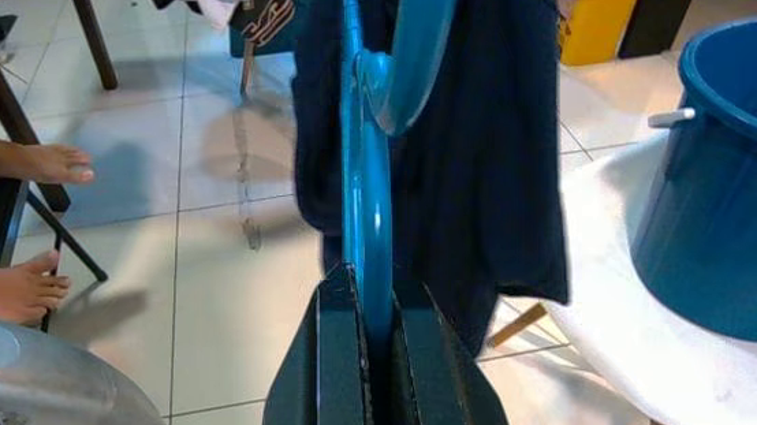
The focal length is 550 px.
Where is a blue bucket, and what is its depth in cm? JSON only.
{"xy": [709, 208], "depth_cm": 60.8}
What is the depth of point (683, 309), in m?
0.693
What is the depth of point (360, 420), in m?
0.064
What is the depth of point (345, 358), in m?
0.073
